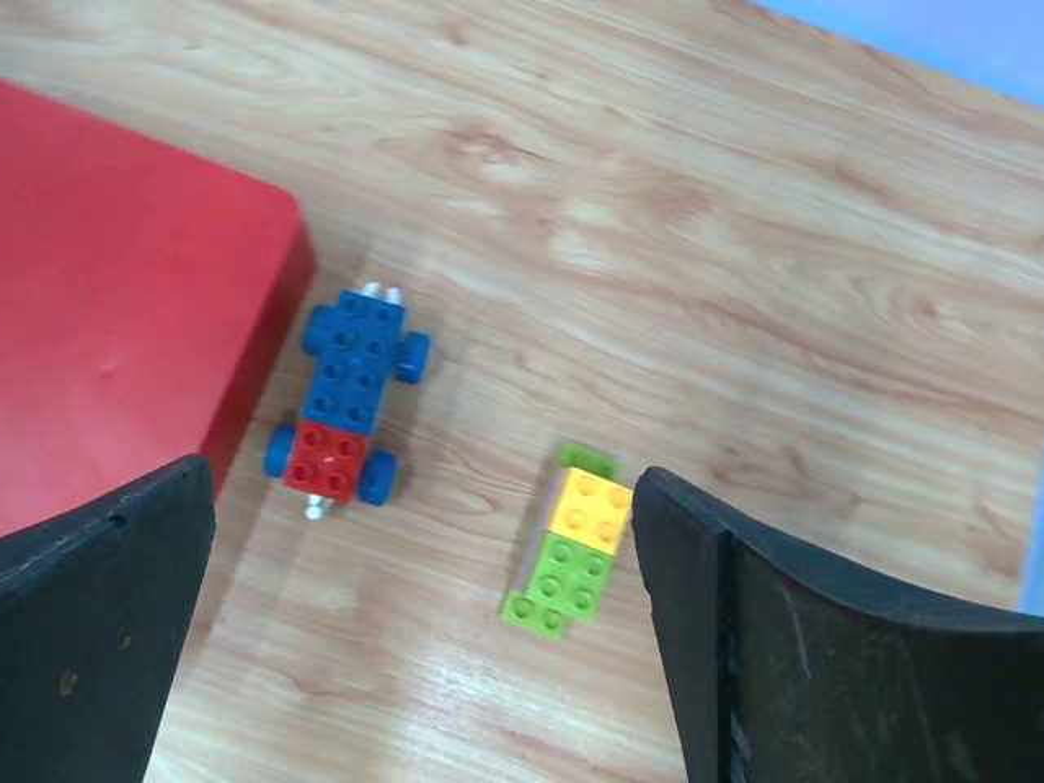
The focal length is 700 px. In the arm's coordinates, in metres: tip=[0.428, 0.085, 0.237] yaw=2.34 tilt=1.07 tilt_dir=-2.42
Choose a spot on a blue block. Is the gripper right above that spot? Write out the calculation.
Blue block: at (358, 327)
Where the gripper would land: (404, 503)
Gap right in the image ≈ -0.023 m
Gap up in the image ≈ 0.080 m
Image right, in the arm's axes = (cos(yaw), sin(yaw)) = (cos(2.34), sin(2.34)) = (-0.696, 0.718)
Image up, in the arm's axes = (-sin(yaw), cos(yaw)) = (-0.718, -0.696)
Move = gap right × image right + gap up × image up = -0.023 × (-0.696, 0.718) + 0.080 × (-0.718, -0.696) = (-0.041, -0.072) m
Goal = tip + move = (0.428, 0.085) + (-0.041, -0.072) = (0.387, 0.013) m
Length of the move = √((-0.041)² + (-0.072)²) = 0.083 m
Lined up (within 0.02 m)? 0.083 ≥ 0.02, so no
